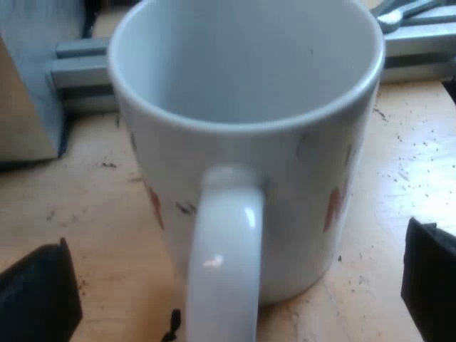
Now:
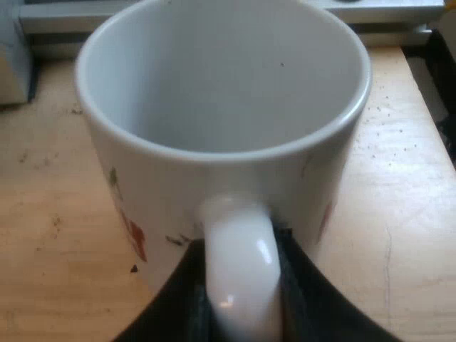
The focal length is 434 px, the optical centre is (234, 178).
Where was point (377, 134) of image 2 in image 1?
[428, 171]
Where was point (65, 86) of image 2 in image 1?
[94, 139]
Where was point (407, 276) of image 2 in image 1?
out of view
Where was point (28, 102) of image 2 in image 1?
[59, 157]
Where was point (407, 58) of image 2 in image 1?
[450, 92]
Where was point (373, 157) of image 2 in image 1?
[425, 195]
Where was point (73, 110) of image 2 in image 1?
[103, 163]
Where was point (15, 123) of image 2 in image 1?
[44, 179]
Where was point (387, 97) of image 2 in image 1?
[432, 131]
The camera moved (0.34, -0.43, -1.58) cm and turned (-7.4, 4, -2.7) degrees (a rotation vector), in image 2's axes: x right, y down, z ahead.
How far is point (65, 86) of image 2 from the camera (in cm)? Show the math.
Match in image 1: (94, 139)
Lens distortion: small
With the camera's turn undone = (94, 139) rotated by (7.4, -4, 2.7) degrees = (60, 72)
Parallax in y = 72 - 86 = -14 px
Pixels from centre = 72 - 178 = -106 px
Depth = (focal length × move down - pixels from centre × move ahead) / parallax = (434 × (-0.43) - (-106) × (-1.58)) / (-14) = (-186.62 - 167.48) / (-14) = -354.1 / (-14) = 25.3 cm
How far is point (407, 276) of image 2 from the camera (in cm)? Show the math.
Match in image 1: out of view, so can't triangulate
Depth by eye ≈ 19.9 cm
